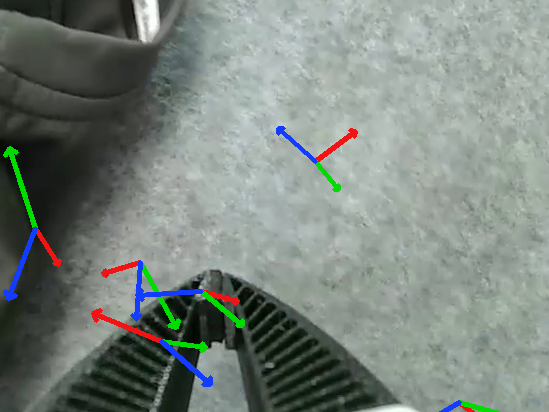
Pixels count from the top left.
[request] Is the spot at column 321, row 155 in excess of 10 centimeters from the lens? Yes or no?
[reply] Yes
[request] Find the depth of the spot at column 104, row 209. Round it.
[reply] 16 centimeters
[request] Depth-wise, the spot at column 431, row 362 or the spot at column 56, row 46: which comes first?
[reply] The spot at column 56, row 46
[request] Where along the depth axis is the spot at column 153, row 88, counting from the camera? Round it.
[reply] 17 centimeters
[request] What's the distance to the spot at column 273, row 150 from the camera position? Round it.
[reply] 17 centimeters
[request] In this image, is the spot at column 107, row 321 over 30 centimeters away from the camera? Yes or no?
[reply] No
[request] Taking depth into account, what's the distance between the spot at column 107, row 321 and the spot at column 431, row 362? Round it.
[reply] 11 centimeters
